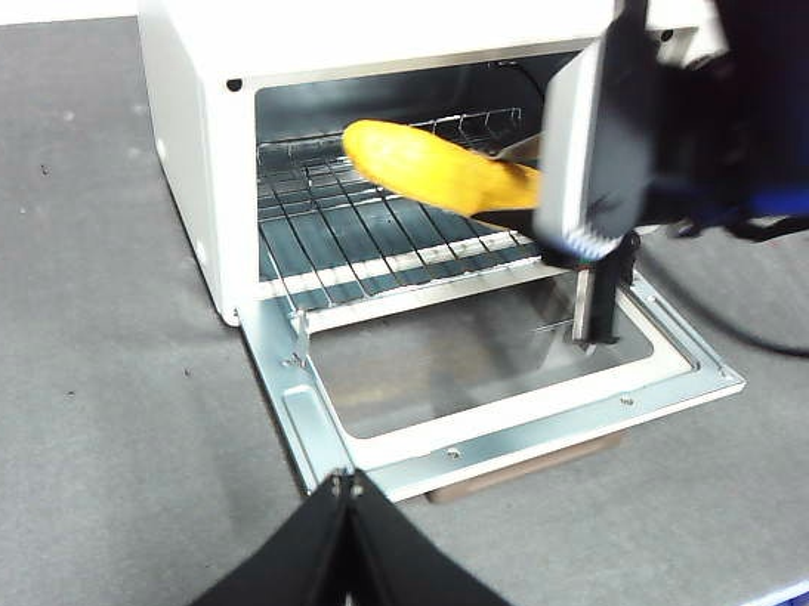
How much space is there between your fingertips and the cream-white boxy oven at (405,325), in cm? 38.0 cm
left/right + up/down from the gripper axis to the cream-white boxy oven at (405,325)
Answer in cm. right 4.3 cm, then down 8.2 cm
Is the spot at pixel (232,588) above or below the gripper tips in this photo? below
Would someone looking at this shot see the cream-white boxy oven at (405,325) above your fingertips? yes
